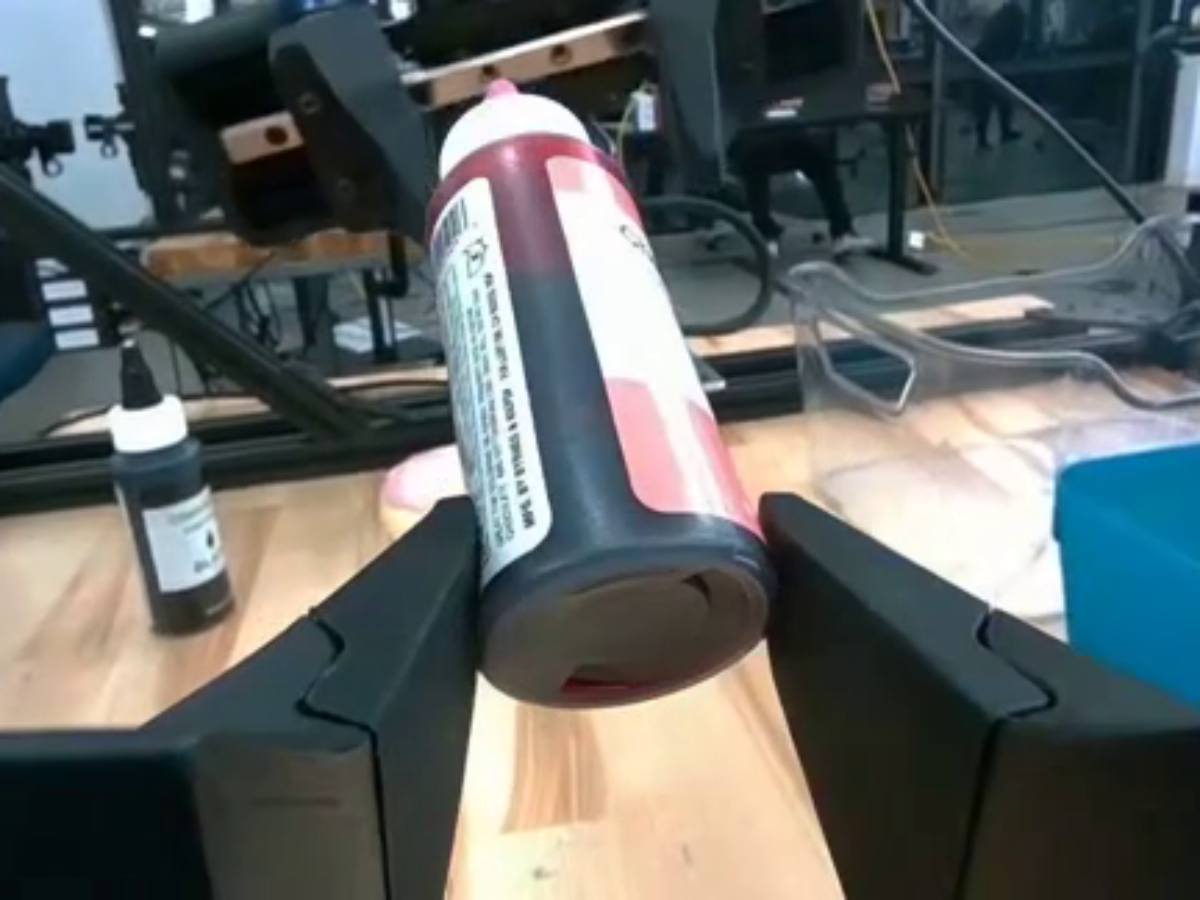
Jaw opening for the dark bottle at (159,484) in centimeters? 3.2
What's the biggest dimension of the dark bottle at (159,484) in centimeters? 11.8
